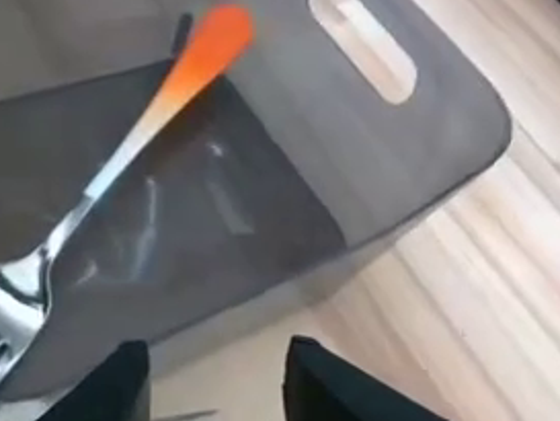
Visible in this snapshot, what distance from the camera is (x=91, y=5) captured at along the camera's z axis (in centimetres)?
29.5

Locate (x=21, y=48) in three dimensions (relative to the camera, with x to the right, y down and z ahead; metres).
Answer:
(-0.107, -0.068, 0.268)

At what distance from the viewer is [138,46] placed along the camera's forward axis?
29.1 centimetres

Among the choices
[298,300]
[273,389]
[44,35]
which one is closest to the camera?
[273,389]

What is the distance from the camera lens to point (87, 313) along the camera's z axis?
213 mm

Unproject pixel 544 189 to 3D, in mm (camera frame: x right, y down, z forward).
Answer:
(121, -9, 340)

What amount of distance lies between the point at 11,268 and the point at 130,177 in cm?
6.2

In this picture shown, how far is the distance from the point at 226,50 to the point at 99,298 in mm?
117

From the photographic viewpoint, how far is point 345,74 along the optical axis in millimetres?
255

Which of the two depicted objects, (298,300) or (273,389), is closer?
(273,389)

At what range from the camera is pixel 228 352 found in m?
0.227

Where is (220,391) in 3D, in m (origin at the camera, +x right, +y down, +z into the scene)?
(-0.020, 0.059, 0.217)

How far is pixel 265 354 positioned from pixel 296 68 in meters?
0.113

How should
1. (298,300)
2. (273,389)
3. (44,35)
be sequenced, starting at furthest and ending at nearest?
(44,35)
(298,300)
(273,389)

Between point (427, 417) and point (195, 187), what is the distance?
0.613 feet

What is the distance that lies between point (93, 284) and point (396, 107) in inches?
4.71

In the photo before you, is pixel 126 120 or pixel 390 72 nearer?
pixel 390 72

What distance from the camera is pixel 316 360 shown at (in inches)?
3.86

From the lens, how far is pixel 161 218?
9.62 inches

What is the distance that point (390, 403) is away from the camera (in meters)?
0.084

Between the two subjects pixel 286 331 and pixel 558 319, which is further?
pixel 558 319

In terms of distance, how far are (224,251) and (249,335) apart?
0.110 ft

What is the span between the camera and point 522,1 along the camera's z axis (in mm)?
433
